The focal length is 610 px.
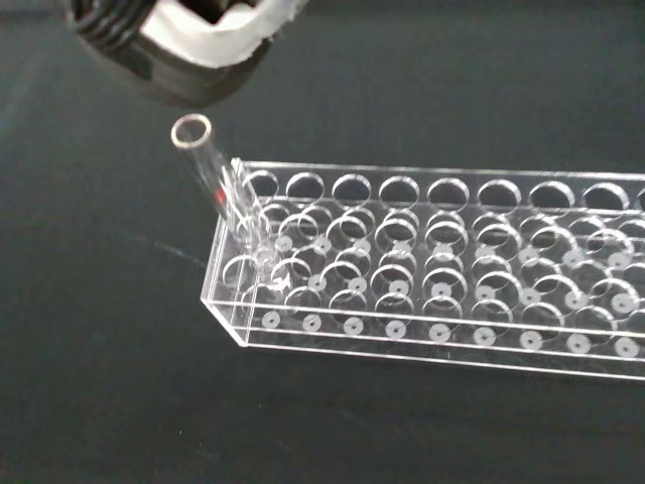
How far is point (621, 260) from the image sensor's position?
1.103 ft

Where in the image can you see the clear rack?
(432,272)

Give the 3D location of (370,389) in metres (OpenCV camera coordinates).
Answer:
(0.024, 0.080, 0.335)

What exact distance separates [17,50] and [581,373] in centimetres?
46.7

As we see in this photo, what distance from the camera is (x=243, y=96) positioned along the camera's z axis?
440 mm

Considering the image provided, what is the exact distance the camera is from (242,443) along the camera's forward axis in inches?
13.02

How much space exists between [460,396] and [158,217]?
8.60 inches

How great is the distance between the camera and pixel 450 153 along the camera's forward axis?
0.397 meters

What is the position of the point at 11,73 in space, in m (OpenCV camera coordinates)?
(-0.242, -0.131, 0.480)

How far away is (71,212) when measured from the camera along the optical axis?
16.26 inches

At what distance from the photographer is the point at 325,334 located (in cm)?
34.7

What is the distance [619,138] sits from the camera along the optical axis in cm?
38.7

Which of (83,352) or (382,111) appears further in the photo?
(382,111)

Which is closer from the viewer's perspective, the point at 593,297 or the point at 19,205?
the point at 593,297

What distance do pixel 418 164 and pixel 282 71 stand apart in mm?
128

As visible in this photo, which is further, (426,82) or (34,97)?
(34,97)

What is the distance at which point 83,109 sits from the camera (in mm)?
454

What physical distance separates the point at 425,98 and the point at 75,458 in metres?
0.308
